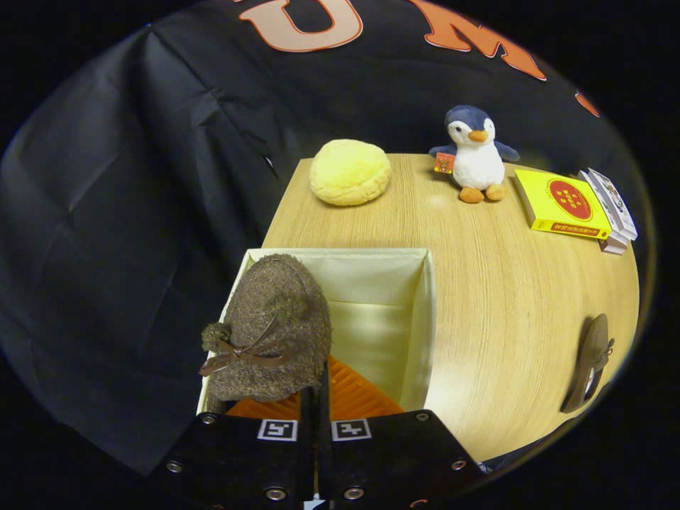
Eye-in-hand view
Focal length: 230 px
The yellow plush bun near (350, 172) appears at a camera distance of 39.4 cm.
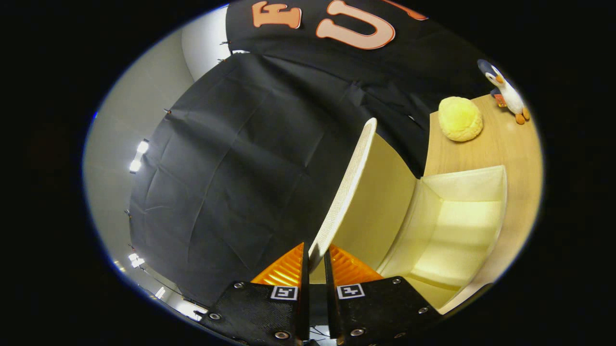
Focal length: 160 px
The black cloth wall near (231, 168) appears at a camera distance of 64.6 cm.
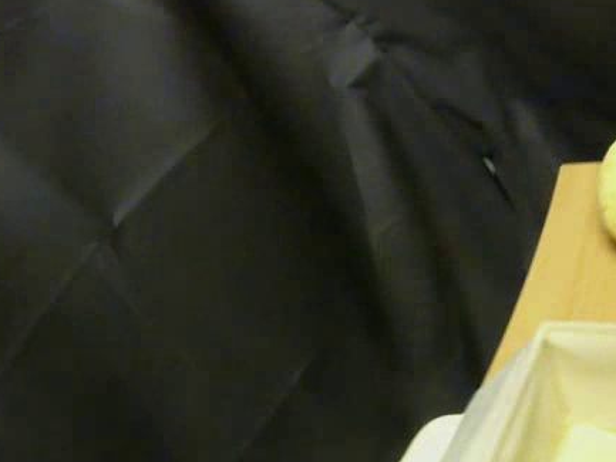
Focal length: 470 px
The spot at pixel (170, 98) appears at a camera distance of 68.5 cm.
